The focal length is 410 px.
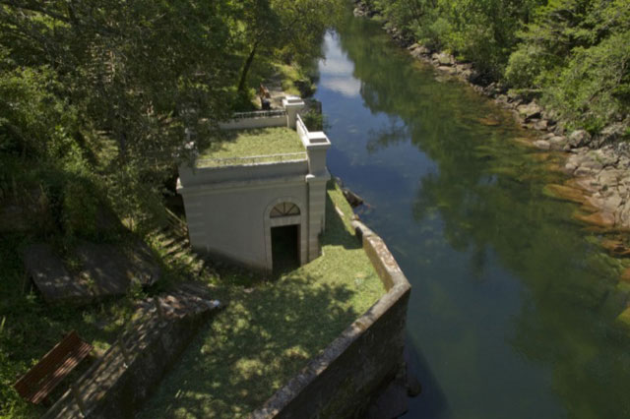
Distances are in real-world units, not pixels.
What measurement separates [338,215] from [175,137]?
788 cm

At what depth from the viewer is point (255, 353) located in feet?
36.7

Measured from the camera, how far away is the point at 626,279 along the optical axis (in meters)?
19.2

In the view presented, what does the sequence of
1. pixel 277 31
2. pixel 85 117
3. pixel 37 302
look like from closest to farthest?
pixel 37 302
pixel 85 117
pixel 277 31

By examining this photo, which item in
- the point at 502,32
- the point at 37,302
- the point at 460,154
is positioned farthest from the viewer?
the point at 502,32

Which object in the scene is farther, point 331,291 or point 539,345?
point 539,345

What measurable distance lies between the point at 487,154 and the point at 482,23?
64.9ft

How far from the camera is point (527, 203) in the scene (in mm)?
25328

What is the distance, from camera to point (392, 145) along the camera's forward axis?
33469 millimetres

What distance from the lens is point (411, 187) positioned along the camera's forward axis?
27156 mm

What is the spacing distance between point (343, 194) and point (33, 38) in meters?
14.6

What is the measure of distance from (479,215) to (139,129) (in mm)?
19393

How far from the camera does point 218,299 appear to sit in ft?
42.8

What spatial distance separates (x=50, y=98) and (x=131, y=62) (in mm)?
3271

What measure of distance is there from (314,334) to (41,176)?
870 cm

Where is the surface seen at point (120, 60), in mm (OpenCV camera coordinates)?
(-5142, -3945, 10930)

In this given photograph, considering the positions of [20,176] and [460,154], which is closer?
[20,176]

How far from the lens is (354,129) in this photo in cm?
3650

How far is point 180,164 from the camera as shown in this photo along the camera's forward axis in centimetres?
1348

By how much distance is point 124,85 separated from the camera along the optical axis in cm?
1112

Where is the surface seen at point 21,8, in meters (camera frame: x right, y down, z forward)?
(-8.12, -5.56, 11.42)

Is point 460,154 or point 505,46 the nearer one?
point 460,154

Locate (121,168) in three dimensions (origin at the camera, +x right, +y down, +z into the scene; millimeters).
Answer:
(-5438, -1149, 11617)
